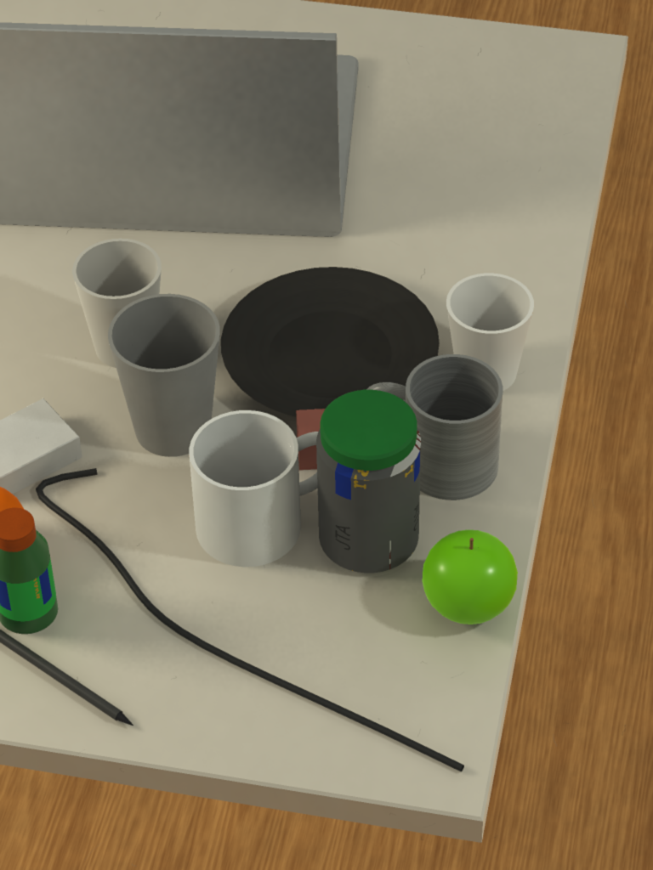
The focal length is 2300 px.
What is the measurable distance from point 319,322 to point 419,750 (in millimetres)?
430

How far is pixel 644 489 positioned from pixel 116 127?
1.235 meters

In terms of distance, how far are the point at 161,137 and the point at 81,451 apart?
0.277m

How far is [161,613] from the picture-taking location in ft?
5.484

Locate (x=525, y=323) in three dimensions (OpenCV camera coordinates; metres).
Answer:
(0.154, -0.086, 1.773)

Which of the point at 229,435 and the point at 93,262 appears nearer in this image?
the point at 229,435

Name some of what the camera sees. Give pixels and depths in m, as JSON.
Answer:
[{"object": "cup", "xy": [491, 321], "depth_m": 1.834}]

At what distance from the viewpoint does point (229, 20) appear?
2165 millimetres

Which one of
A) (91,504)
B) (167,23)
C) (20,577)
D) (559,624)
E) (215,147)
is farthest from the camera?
(559,624)

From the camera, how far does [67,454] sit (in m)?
1.771

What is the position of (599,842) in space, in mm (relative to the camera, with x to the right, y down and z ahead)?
(303, 453, 2558)

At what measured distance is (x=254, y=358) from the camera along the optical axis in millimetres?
1844

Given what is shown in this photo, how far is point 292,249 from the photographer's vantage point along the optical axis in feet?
6.383

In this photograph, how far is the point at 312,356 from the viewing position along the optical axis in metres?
1.852

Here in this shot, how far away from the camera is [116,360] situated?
1.721 meters

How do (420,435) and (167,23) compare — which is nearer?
(420,435)

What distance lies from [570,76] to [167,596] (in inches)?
27.35

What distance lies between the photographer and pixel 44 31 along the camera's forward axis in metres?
1.791
